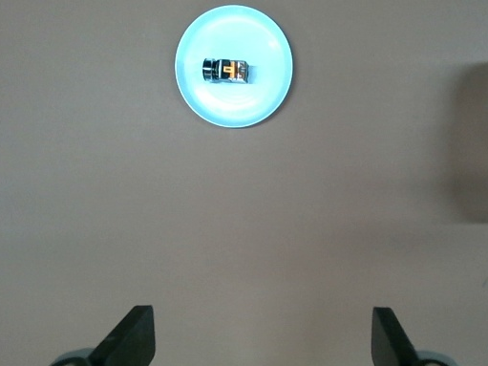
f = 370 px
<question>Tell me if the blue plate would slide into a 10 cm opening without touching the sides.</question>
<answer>no</answer>
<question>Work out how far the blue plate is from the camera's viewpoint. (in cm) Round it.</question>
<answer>58 cm</answer>
